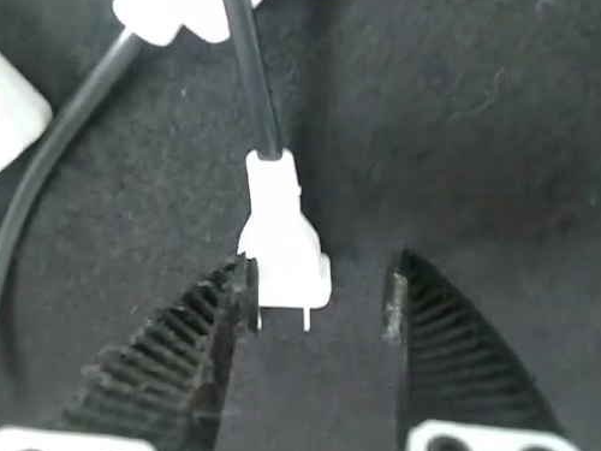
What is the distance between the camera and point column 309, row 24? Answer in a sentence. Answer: The camera sees point column 309, row 24 at a depth of 107 millimeters.
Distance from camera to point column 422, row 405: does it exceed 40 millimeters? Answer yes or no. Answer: yes
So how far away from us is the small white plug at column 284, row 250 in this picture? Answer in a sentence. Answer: The small white plug at column 284, row 250 has a depth from the camera of 118 millimeters.
